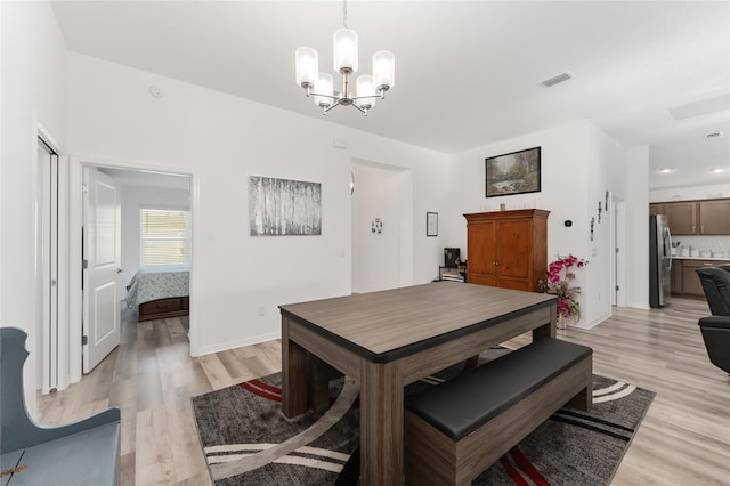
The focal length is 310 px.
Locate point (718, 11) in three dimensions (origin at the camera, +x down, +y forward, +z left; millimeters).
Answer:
(-1618, 2145, -2473)

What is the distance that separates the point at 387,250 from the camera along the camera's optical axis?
19.4 ft

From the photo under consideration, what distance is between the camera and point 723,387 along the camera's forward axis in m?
2.54

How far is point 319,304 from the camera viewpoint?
7.33ft

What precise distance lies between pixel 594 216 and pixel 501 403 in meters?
4.00

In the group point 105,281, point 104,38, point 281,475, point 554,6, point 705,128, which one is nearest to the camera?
point 281,475

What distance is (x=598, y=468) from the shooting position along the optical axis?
166 centimetres

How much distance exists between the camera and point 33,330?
1.80 metres

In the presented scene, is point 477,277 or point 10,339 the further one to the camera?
point 477,277

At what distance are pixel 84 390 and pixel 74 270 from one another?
1.02m

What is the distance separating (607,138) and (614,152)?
0.42 metres

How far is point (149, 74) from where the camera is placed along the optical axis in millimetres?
3027

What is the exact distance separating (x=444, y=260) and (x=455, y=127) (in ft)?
8.04

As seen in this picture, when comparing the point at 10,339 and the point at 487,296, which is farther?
the point at 487,296

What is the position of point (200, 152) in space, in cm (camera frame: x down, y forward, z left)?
(-97, 329, 177)

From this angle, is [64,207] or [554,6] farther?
[64,207]

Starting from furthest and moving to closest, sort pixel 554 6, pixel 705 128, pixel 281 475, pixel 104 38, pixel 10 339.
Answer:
1. pixel 705 128
2. pixel 104 38
3. pixel 554 6
4. pixel 281 475
5. pixel 10 339

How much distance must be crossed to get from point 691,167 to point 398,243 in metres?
6.36

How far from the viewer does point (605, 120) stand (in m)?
4.12

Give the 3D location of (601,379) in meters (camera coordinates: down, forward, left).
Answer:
(1.19, 2.67, -2.07)

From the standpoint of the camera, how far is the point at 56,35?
7.64 feet

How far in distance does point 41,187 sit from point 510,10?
3.88 meters

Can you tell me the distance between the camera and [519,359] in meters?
1.97
